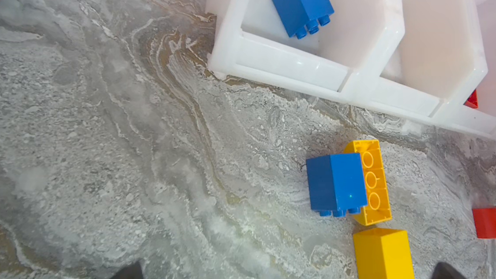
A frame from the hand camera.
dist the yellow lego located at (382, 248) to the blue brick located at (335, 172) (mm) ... 68
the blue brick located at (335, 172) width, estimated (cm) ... 4.3
